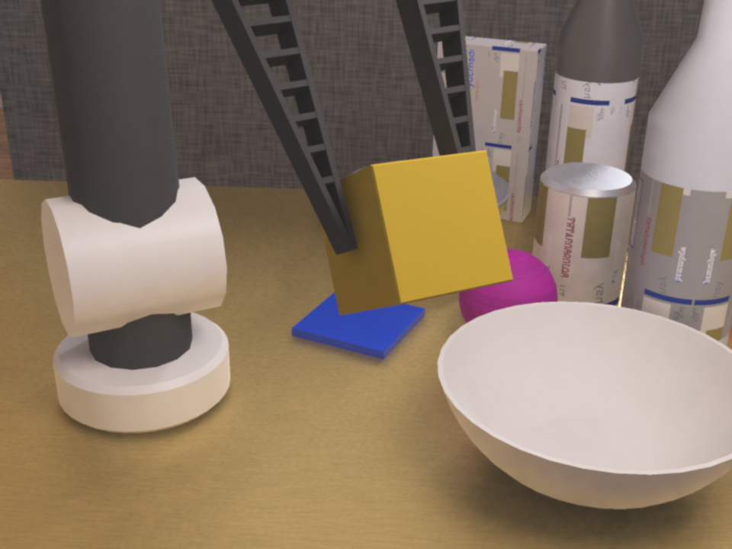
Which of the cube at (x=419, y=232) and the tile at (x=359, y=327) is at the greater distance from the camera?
tile
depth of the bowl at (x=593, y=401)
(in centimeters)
62.7
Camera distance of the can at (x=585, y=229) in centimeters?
71.4
